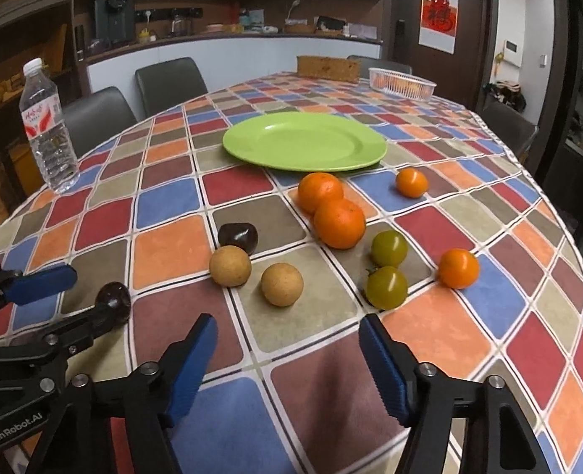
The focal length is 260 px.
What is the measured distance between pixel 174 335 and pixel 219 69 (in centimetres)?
163.9

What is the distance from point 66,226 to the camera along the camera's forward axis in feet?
0.720

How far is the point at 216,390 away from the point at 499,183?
1.524 ft

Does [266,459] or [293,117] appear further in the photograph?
[293,117]

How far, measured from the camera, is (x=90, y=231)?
212 millimetres

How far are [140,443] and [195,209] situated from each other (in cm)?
21.7

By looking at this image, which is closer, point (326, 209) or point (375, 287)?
point (375, 287)

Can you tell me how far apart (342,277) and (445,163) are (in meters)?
0.298

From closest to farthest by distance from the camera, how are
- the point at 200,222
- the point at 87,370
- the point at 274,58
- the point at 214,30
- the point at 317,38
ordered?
the point at 87,370
the point at 200,222
the point at 214,30
the point at 317,38
the point at 274,58

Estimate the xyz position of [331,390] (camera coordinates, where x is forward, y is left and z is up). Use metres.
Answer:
(0.120, -0.022, -0.082)

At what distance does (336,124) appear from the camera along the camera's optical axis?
1.261ft

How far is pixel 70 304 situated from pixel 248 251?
159 millimetres

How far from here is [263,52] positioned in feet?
5.463

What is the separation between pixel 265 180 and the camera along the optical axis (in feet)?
0.893

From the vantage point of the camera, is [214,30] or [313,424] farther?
[214,30]

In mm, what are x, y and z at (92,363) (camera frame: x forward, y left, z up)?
(117, 130, -81)

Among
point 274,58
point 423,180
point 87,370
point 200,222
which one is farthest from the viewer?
point 274,58

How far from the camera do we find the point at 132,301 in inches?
6.14

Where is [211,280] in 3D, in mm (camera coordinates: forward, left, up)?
(174, 56, -30)

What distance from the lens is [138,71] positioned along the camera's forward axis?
79.8 centimetres

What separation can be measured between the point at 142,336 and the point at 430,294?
0.201 m

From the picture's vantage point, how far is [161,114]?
0.537 m

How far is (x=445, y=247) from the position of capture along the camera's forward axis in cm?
20.3
